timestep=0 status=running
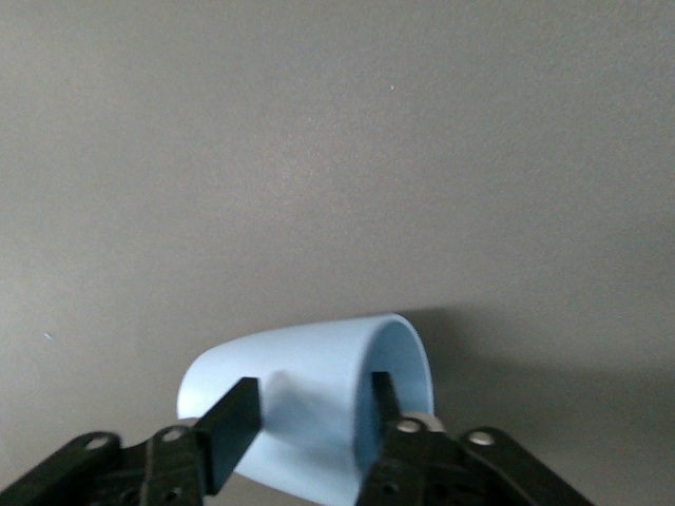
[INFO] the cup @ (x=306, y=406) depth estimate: 15 cm
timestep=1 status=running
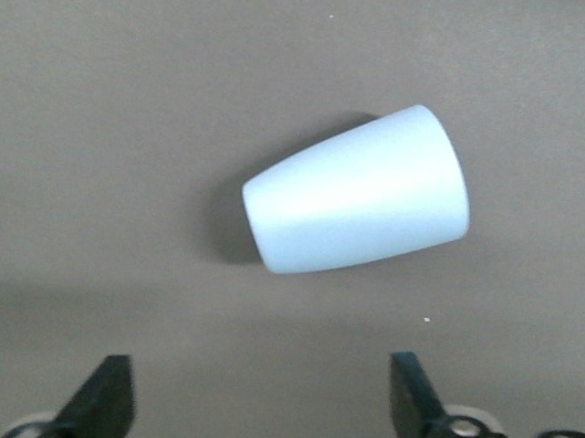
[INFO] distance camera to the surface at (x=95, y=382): 13 cm
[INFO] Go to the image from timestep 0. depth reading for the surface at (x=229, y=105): 22 cm
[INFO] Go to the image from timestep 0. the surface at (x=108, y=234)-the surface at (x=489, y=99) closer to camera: the surface at (x=489, y=99)
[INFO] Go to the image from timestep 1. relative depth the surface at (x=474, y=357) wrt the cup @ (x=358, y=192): 12 cm
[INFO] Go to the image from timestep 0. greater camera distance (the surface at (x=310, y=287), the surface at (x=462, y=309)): the surface at (x=310, y=287)
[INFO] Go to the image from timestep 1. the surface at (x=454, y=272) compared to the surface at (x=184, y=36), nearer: the surface at (x=184, y=36)
